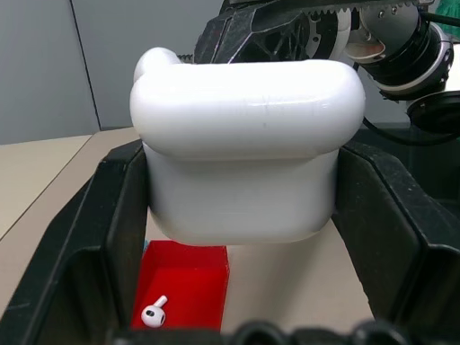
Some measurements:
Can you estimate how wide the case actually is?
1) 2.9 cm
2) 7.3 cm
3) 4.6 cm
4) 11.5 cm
3
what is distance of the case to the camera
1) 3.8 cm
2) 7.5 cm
2
